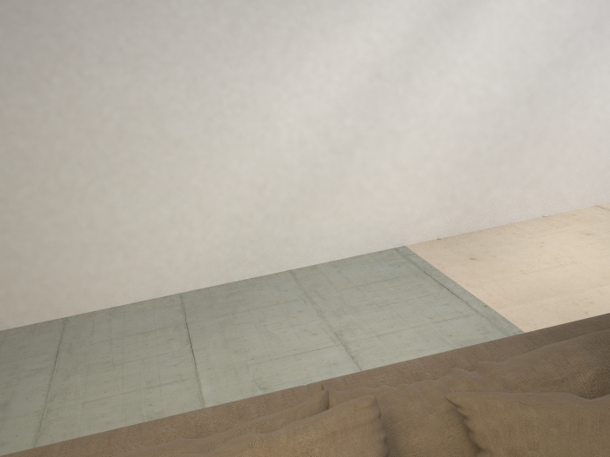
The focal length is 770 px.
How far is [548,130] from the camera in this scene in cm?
430

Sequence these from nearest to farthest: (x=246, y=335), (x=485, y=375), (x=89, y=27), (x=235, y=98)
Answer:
(x=485, y=375) → (x=246, y=335) → (x=89, y=27) → (x=235, y=98)

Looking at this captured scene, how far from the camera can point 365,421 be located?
1190 millimetres

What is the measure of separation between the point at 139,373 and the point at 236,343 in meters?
0.42

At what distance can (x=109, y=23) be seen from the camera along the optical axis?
3.66 meters

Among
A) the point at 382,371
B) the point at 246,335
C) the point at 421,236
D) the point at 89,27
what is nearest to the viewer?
the point at 382,371

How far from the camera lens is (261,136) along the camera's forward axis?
3955mm

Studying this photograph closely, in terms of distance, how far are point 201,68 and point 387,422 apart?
2.83 meters

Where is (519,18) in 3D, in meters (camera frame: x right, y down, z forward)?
(1.16, -1.13, 4.12)

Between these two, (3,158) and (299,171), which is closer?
(3,158)

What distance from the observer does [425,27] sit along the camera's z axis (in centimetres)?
402

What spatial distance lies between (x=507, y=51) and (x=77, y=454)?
3.44 m

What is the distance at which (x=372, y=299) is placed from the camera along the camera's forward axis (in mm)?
3578

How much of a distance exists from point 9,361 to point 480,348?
8.52ft

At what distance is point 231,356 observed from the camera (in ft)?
10.5

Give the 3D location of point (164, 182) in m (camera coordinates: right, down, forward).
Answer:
(-0.72, -0.23, 3.90)

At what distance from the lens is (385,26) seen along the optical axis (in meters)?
3.97

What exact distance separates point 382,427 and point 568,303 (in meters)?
2.23

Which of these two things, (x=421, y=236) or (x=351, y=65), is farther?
(x=421, y=236)

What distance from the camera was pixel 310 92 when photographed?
3.96 meters

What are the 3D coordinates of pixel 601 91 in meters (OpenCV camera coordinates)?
(1.66, -0.77, 4.32)

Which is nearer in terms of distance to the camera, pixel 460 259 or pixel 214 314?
pixel 214 314

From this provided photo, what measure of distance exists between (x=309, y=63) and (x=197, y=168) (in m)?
0.79
